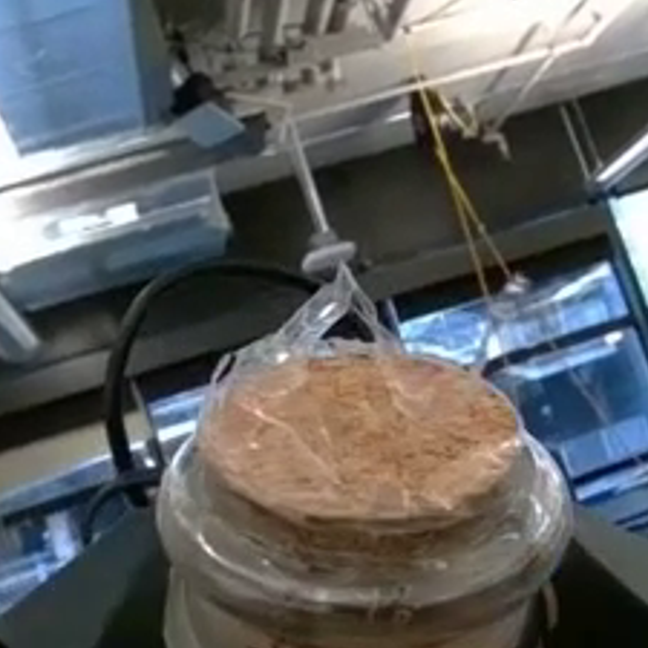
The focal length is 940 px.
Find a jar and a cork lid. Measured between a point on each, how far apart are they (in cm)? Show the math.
Jar: at (364, 516), depth: about 7.7 cm
Cork lid: at (352, 439), depth: about 8.8 cm
Difference across the image: about 0.6 cm
Depth difference = 8.8 - 7.7 = 1.1 cm
Straight-line distance = sqrt(difference across the image^2 + depth difference^2) = sqrt(0.6^2 + 1.1^2) = 1.3 cm
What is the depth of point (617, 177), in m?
4.896
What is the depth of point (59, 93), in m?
2.637
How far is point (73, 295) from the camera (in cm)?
471.3
